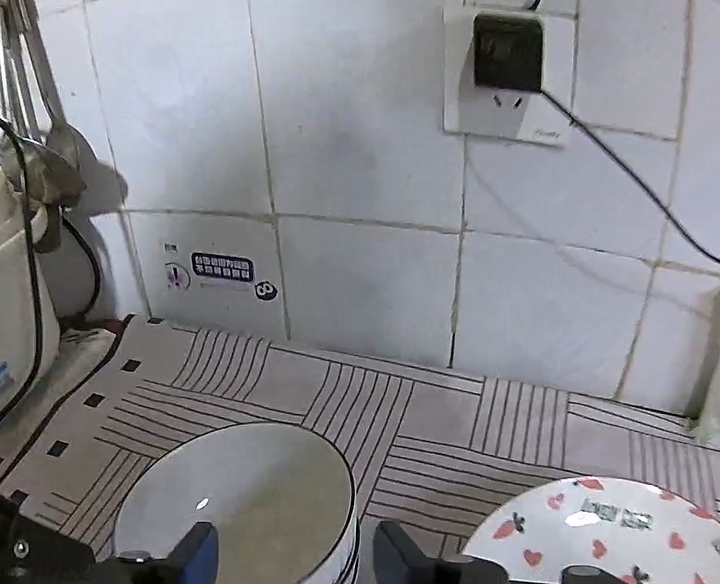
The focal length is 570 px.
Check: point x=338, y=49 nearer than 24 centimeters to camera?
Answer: no
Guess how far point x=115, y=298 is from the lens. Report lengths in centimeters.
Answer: 54.7 centimeters
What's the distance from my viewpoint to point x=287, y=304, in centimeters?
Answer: 49.8 centimeters
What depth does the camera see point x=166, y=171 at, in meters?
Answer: 0.463 meters
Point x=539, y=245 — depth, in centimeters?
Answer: 41.0 centimeters
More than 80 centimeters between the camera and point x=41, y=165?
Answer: no
